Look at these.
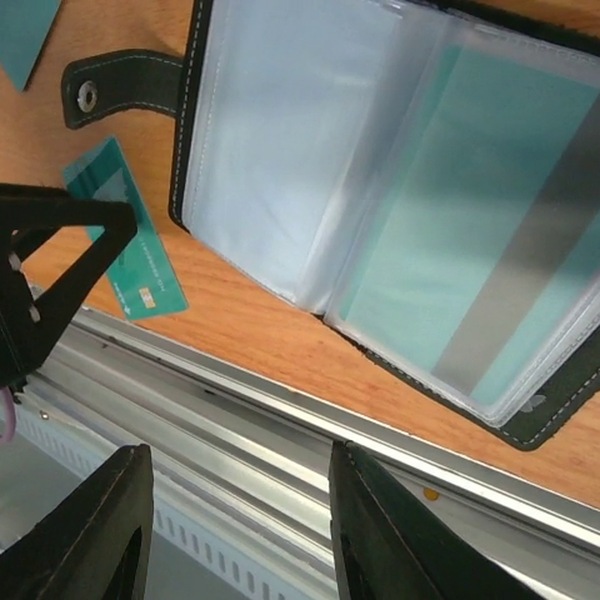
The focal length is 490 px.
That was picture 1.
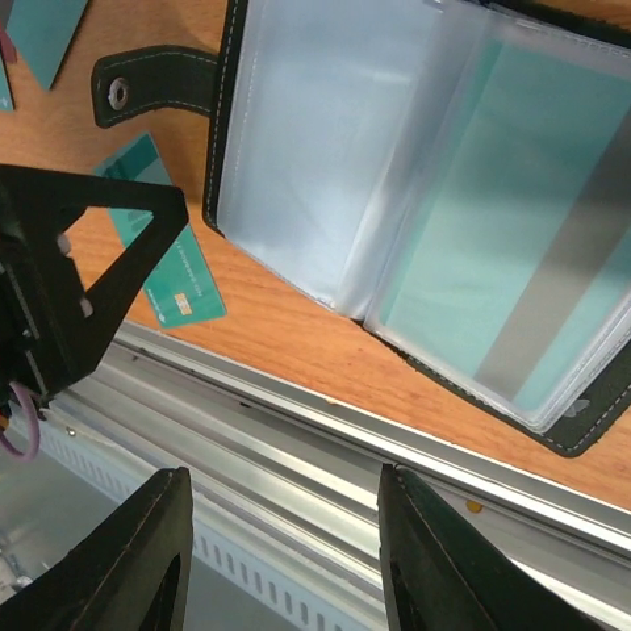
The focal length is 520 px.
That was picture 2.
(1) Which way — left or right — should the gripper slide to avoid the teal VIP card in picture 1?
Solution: Right.
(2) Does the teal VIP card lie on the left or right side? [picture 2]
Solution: Left.
